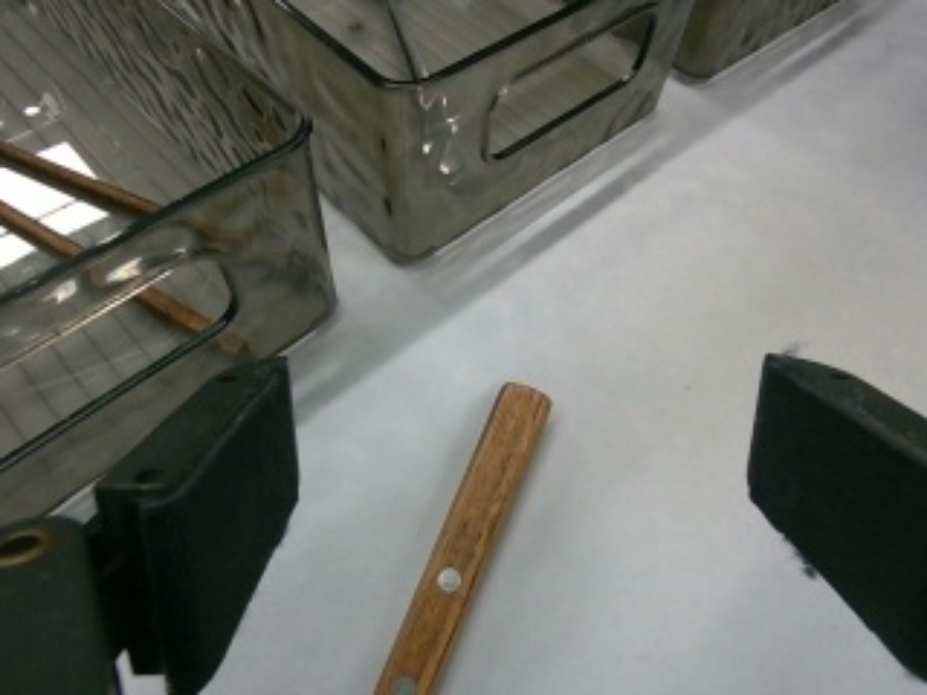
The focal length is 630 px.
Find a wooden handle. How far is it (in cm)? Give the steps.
Position in the image: (467, 528)
Endpoints: (441, 535), (491, 556)
Apparent size = √((491 - 441)² + (556 - 535)²) = 54 px
Actual size ≈ 1.5 cm
Distance = focal length · actual size / apparent size = 630 · 1.5 / 54 = 17.5 cm
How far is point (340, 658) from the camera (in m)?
0.161
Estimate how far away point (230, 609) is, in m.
0.074
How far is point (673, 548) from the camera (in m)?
0.181
